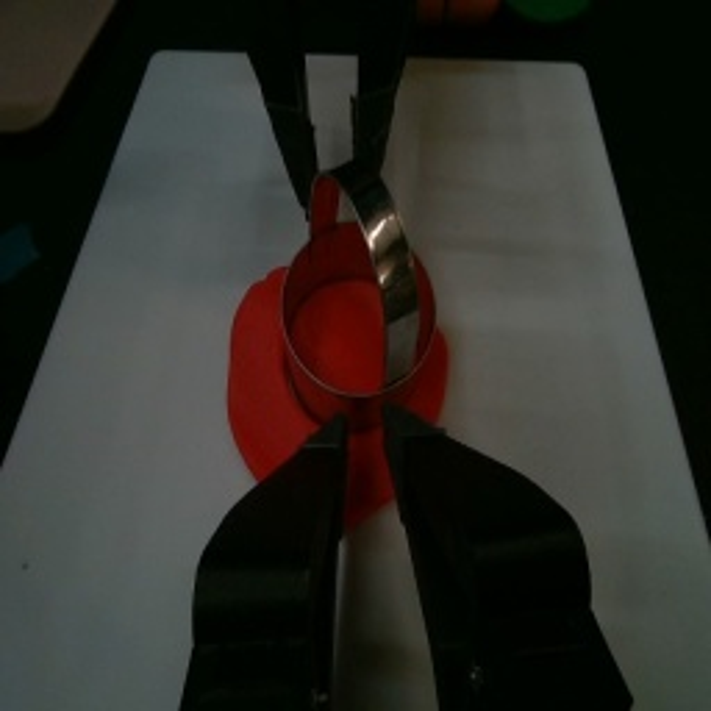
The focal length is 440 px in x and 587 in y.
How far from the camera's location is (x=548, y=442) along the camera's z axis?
0.182m

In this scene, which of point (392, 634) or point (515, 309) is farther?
point (515, 309)

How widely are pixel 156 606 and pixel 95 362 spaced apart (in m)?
0.094

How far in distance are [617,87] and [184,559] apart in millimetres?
328

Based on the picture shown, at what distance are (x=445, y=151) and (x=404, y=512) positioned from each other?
0.597 ft

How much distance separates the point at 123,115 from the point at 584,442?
0.300 m

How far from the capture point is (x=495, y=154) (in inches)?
9.93

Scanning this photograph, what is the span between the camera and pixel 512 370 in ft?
0.644

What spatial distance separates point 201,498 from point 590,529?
156 mm

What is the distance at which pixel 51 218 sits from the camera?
24.1 centimetres

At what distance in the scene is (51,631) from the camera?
0.519ft

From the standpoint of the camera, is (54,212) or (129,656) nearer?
(129,656)

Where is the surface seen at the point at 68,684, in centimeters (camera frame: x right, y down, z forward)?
(-10.1, 8.7, 15.1)

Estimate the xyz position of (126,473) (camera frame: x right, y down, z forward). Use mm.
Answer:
(-97, 37, 182)

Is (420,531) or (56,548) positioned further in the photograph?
(56,548)

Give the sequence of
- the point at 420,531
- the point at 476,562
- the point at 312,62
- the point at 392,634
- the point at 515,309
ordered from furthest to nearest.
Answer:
the point at 312,62
the point at 515,309
the point at 392,634
the point at 420,531
the point at 476,562

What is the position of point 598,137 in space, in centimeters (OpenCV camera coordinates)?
(14.8, -10.0, 26.1)

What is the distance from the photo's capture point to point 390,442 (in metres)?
0.136

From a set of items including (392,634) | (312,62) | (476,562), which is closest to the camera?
(476,562)

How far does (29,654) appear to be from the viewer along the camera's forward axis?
0.510 ft

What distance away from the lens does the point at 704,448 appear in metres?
0.184

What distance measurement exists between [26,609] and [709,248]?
339 millimetres

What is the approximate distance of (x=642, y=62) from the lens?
0.960 feet
